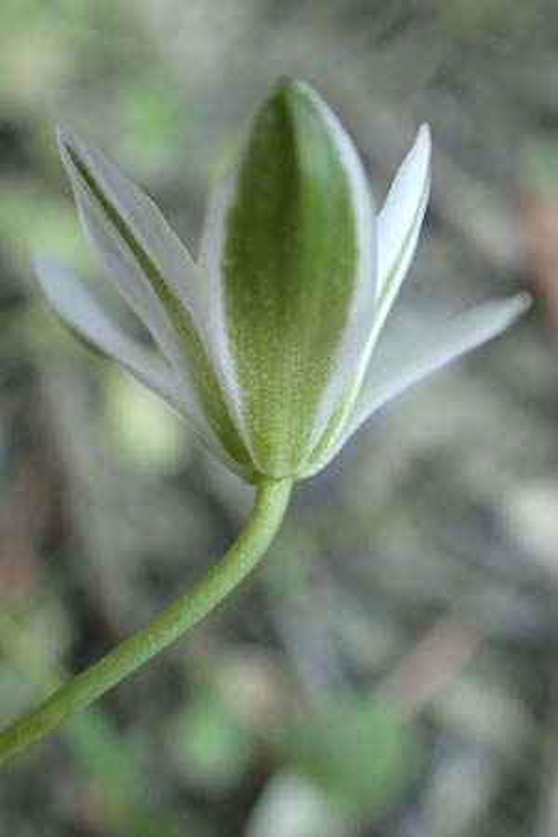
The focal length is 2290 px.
distance camera the white star of bethlehem flower
Answer in metres.

0.114 m

How far do you reckon the spot at pixel (205, 333) is from the white star of bethlehem flower at pixel (265, 291) in metres?

0.007 m

Please tell me the depth of the spot at pixel (328, 164) as seen from the camera. Answer in metres.

0.108 m

If I'm looking through this camera, how far away is the spot at pixel (205, 333) in metres?

0.120 m

